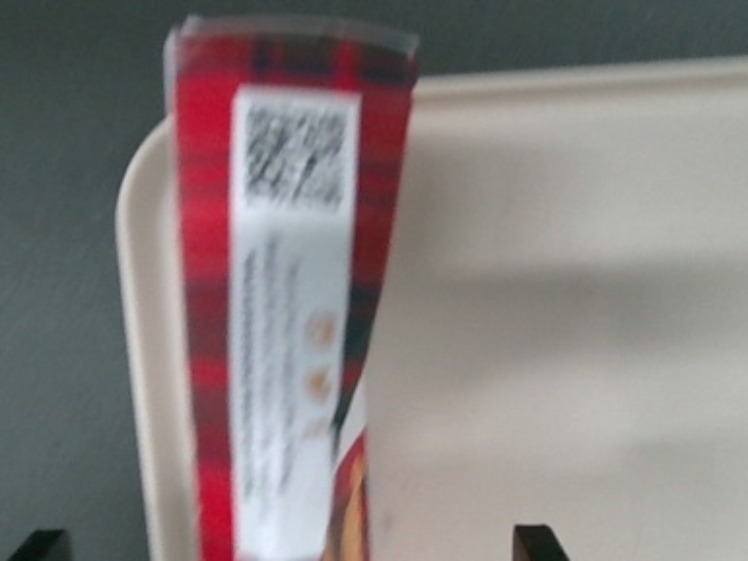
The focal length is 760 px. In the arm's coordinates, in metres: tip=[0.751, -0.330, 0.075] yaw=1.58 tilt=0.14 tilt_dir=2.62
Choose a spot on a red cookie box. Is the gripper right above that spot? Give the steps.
Red cookie box: pixel (290, 400)
Spot straight below the gripper: (287, 532)
Error right in the image ~ 0.001 m
Error up in the image ~ 0.038 m
Image right, in the arm's axes = (cos(yaw), sin(yaw)) = (cos(1.58), sin(1.58)) = (-0.009, 1.000)
Image up, in the arm's axes = (-sin(yaw), cos(yaw)) = (-1.000, -0.009)
Move = error right * image right + error up * image up = 0.001 * (-0.009, 1.000) + 0.038 * (-1.000, -0.009) = (-0.038, 0.001) m
New position = tip + move = (0.751, -0.330) + (-0.038, 0.001) = (0.713, -0.329) m
Length of the move = sqrt((-0.038)**2 + 0.001**2) = 0.038 m
Lined up (within 0.02 m)? 0.038 >= 0.02, so no
